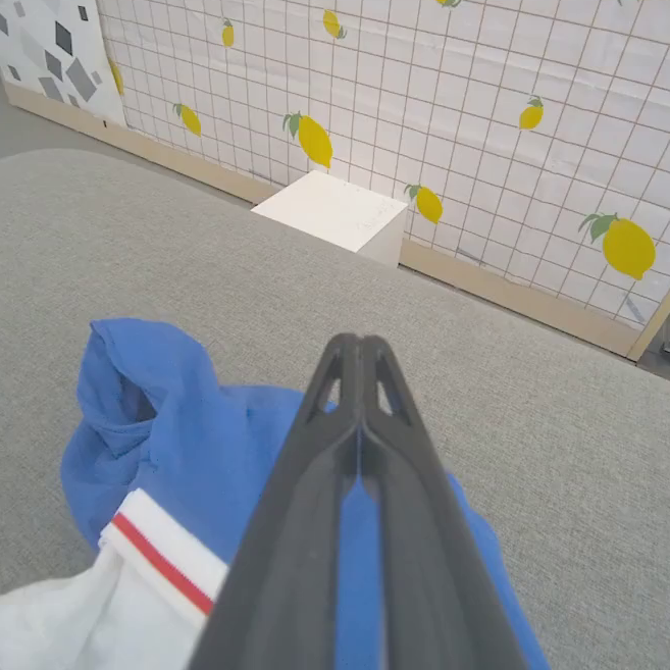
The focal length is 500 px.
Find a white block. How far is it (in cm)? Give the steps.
Location: (327, 207)
Opposite edges: (282, 191), (402, 236)
Size in the image = √((402 - 282)² + (236 - 191)²) = 128 px
True size ≈ 22.5 cm
Depth = focal length × true size / size in the image = 500 × 22.5 / 128 = 87.9 cm
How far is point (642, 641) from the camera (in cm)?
21.6
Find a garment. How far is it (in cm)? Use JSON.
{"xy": [178, 436], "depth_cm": 19.6}
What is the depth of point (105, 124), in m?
1.237
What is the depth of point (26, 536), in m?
0.229
